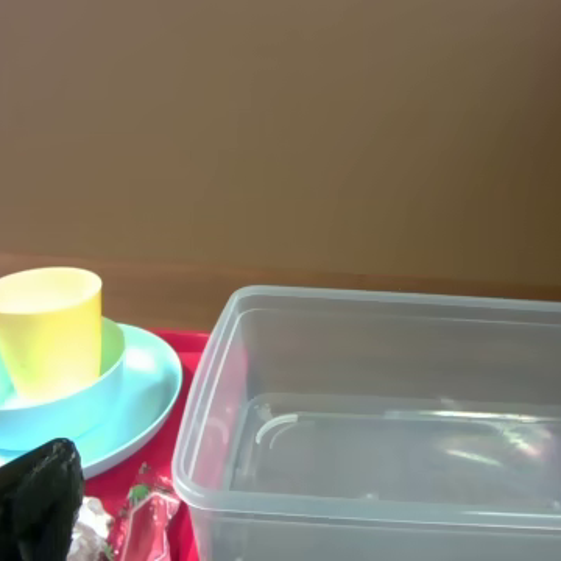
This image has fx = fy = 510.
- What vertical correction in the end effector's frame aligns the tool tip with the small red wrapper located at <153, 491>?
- Shift 16.3 centimetres down.
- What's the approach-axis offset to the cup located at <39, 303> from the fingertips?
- Approximately 22.6 centimetres.
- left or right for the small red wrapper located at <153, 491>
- Left, no doubt.
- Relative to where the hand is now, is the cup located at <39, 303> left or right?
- Left, that's it.
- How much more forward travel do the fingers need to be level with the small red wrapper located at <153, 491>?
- 14.2 centimetres more.
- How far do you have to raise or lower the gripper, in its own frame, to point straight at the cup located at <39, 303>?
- It's 8.3 centimetres down.
